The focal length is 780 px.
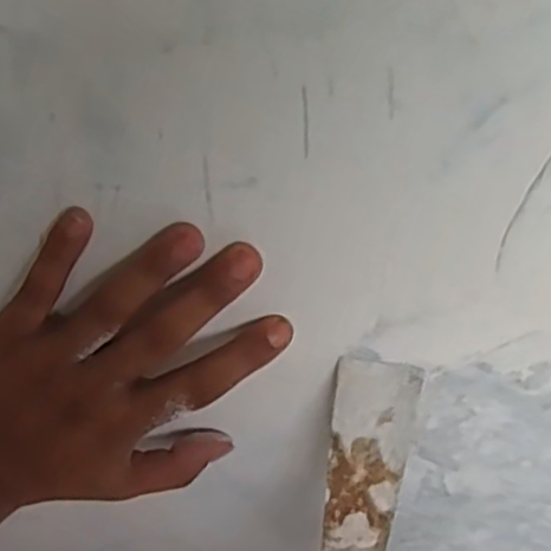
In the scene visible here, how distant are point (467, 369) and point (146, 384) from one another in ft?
0.47

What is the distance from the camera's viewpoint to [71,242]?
31.6cm

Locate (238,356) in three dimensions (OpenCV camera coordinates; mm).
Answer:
(-17, 35, 338)

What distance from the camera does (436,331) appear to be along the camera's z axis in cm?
35.3

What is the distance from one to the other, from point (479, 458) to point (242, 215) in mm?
178

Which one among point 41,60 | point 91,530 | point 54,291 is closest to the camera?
point 41,60

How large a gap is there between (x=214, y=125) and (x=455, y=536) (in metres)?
0.27

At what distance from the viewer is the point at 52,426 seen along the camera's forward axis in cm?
32.9

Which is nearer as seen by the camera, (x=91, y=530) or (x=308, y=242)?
(x=308, y=242)

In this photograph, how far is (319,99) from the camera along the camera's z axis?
29.5 centimetres

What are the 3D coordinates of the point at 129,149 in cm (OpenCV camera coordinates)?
(-5.8, -4.8, 30.4)

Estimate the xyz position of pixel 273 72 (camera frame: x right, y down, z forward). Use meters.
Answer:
(-0.003, -0.071, 0.289)

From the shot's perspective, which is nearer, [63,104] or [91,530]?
[63,104]

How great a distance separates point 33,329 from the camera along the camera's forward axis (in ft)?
1.07

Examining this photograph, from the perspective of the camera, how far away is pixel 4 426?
32.8 centimetres

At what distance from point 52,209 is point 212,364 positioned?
0.09 m

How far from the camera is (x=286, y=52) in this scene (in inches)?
11.24

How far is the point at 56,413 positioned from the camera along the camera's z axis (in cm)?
32.8

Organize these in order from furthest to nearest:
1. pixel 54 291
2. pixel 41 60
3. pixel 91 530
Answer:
pixel 91 530 → pixel 54 291 → pixel 41 60

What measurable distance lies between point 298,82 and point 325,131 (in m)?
0.02

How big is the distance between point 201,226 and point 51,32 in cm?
9.4

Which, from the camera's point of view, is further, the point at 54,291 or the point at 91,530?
the point at 91,530

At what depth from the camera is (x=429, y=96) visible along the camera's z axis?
0.967 ft
